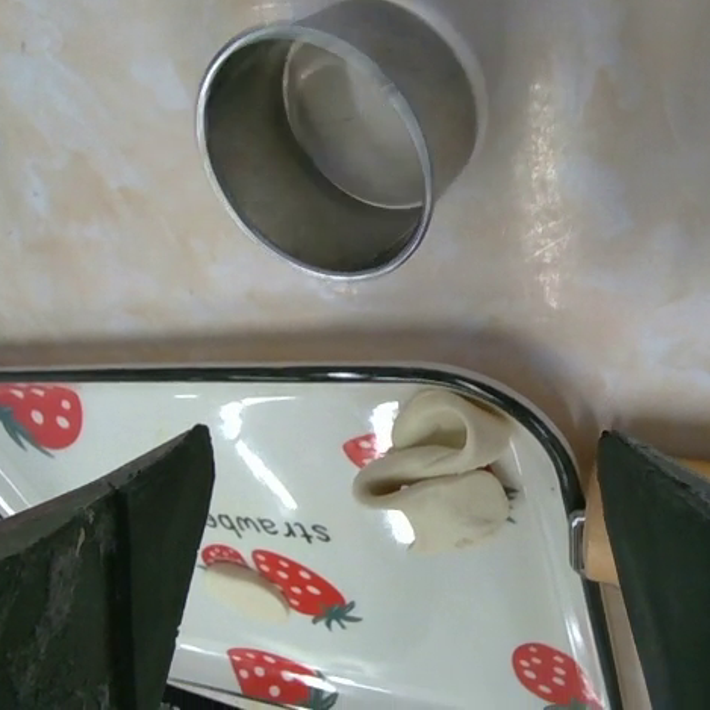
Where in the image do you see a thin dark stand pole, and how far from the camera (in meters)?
There isn't a thin dark stand pole in this view.
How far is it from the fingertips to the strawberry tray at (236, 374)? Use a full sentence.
The strawberry tray at (236, 374) lies roughly 0.106 metres from the fingertips.
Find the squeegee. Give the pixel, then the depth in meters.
I can't find the squeegee in this picture.
